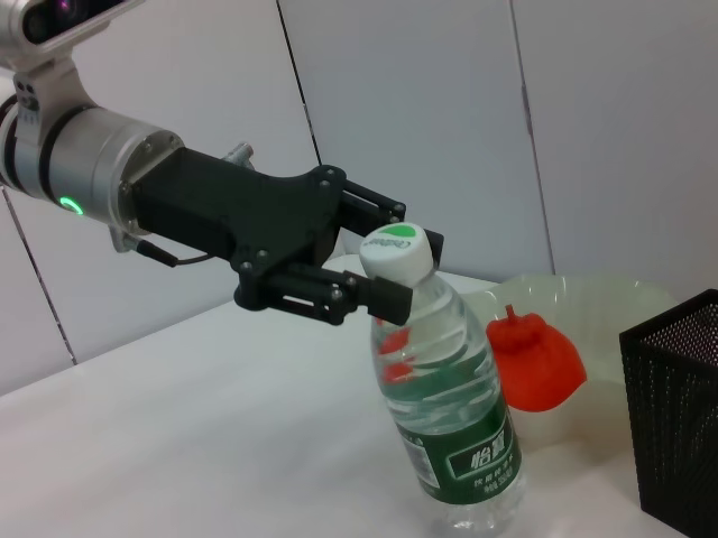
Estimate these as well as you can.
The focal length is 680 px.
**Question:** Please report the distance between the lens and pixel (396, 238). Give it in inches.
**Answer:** 14.2 in

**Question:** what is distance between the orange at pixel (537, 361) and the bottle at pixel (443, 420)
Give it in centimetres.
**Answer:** 13.7 cm

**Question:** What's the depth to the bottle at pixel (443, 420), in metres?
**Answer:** 0.363 m

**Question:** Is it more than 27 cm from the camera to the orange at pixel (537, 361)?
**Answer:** Yes

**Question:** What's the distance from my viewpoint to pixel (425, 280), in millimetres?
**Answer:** 357 mm

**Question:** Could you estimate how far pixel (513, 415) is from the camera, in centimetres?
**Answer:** 43.3 cm

